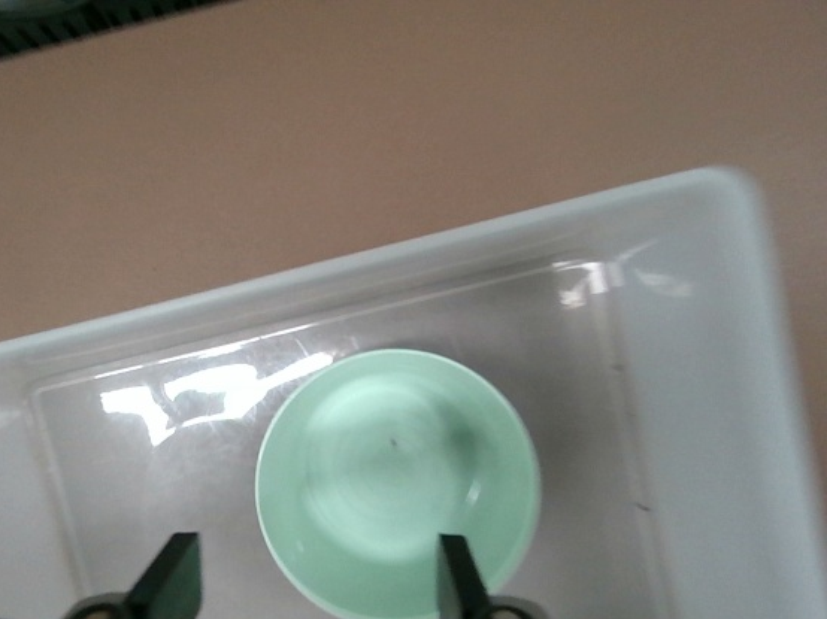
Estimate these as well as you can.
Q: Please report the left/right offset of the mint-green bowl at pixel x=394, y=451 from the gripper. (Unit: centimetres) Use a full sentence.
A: Relative to the jaws, the side-to-side position of the mint-green bowl at pixel x=394, y=451 is 3.1 cm to the right.
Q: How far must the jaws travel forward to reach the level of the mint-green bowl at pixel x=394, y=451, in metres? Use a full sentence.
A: Projected onto the approach axis, the distance from the fingertips to the mint-green bowl at pixel x=394, y=451 comes to 0.129 m.
